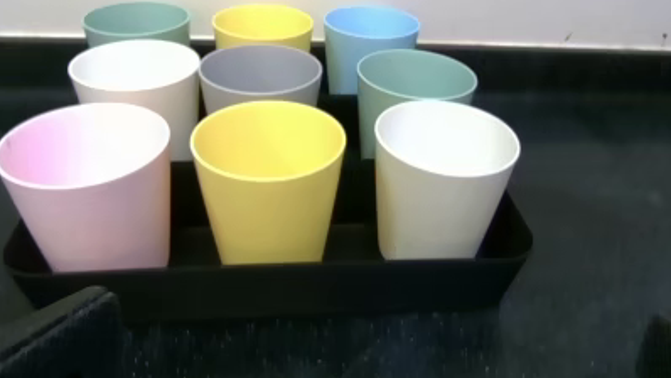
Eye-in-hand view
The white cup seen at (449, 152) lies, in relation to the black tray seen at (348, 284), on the right side of it in the image.
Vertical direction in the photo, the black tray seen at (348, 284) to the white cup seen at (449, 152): up.
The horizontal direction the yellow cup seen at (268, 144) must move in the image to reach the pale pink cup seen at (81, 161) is left.
